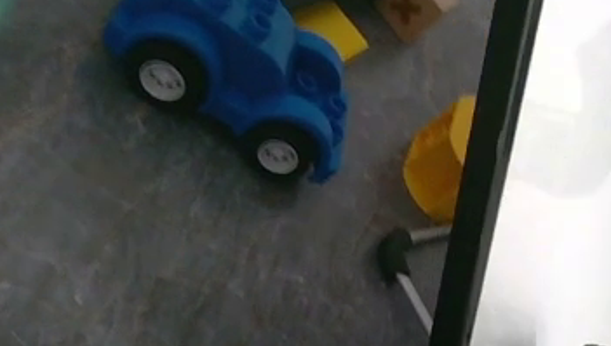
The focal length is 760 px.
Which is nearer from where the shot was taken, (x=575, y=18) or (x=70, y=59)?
(x=575, y=18)

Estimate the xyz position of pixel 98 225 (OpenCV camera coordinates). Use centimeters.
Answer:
(-6.0, 1.6, 23.1)

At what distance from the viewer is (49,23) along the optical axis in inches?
10.51

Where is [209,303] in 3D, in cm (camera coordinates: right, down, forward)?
(-3.0, 4.2, 24.0)

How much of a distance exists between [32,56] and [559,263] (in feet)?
0.592

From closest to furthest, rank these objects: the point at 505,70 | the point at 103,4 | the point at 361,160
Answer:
the point at 505,70
the point at 103,4
the point at 361,160

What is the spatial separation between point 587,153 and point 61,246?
0.146m

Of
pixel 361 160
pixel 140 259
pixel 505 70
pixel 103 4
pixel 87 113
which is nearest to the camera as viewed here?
pixel 505 70

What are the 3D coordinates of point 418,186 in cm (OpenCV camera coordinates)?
(5.3, 0.7, 34.7)

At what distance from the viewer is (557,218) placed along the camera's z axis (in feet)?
0.461

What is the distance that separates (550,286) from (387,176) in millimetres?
199

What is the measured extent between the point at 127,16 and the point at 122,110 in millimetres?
30

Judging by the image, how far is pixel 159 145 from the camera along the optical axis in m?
0.266

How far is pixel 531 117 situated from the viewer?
0.121 metres

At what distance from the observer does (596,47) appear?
0.135m

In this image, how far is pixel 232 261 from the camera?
257mm

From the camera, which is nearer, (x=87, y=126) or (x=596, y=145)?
(x=596, y=145)

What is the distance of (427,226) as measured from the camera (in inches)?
13.59

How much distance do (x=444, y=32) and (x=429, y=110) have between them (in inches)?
3.56

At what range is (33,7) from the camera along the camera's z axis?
267 mm

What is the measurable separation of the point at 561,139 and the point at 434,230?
212mm

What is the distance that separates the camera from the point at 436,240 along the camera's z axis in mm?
342
